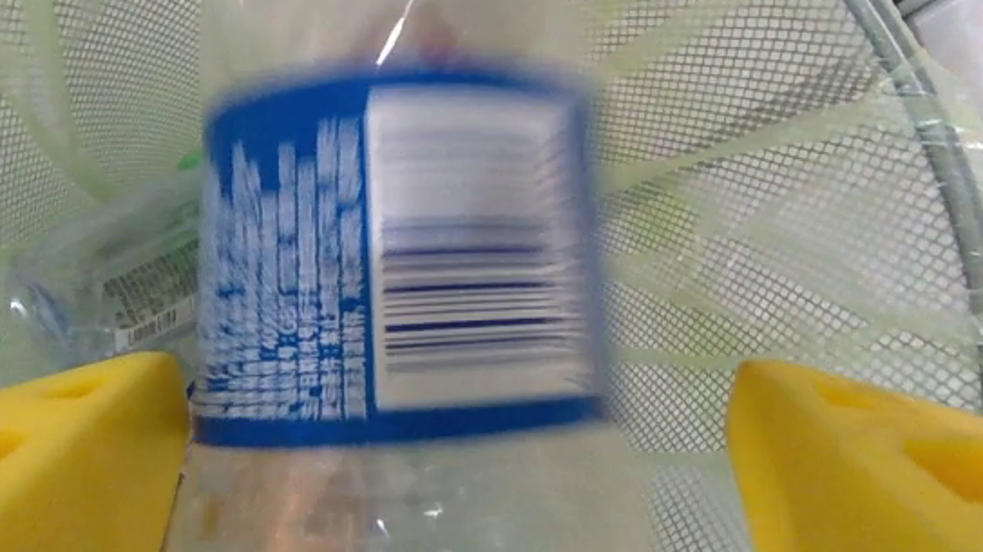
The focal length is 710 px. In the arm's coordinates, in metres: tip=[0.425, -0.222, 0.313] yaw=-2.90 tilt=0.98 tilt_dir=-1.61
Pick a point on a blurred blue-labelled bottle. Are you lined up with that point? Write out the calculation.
Blurred blue-labelled bottle: pixel (399, 266)
Spot straight below the gripper: (457, 393)
Offset right in the image ~ -0.011 m
Offset up in the image ~ 0.015 m
Image right, in the arm's axes = (cos(yaw), sin(yaw)) = (cos(-2.90), sin(-2.90)) = (-0.971, -0.239)
Image up, in the arm's axes = (-sin(yaw), cos(yaw)) = (0.239, -0.971)
Move = offset right * image right + offset up * image up = -0.011 * (-0.971, -0.239) + 0.015 * (0.239, -0.971) = (0.014, -0.012) m
New position = tip + move = (0.425, -0.222) + (0.014, -0.012) = (0.439, -0.234) m
Distance to move = sqrt(0.014**2 + (-0.012)**2) = 0.018 m
Lined up (within 0.02 m)? 0.018 < 0.02, so yes
